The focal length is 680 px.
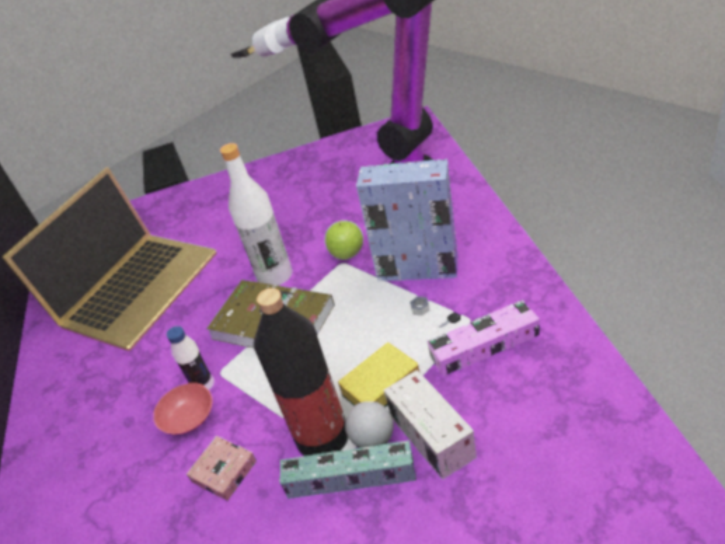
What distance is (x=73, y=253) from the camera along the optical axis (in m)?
1.384

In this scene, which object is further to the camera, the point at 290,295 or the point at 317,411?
the point at 290,295

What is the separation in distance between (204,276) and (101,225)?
0.255 m

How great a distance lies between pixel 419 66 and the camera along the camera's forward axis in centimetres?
131.0

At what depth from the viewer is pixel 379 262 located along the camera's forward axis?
1271mm

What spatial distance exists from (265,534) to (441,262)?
570mm

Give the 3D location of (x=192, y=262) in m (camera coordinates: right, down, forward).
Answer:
(-0.367, -0.020, 1.440)

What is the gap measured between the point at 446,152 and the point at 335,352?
633 mm

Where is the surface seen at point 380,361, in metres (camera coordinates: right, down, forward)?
(0.029, 0.146, 1.102)

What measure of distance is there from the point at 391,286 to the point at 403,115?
360 mm

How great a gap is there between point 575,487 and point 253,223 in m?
0.701

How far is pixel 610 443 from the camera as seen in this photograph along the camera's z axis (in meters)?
0.968

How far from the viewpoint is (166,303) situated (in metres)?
1.355

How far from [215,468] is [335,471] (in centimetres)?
19.9

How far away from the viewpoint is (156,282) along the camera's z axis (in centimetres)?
141.3

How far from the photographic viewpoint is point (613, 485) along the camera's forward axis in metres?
0.921

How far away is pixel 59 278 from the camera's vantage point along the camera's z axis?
136.0 centimetres

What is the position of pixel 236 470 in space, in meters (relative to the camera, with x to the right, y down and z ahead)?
(-0.193, 0.302, 1.009)

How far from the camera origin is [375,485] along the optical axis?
0.976 metres
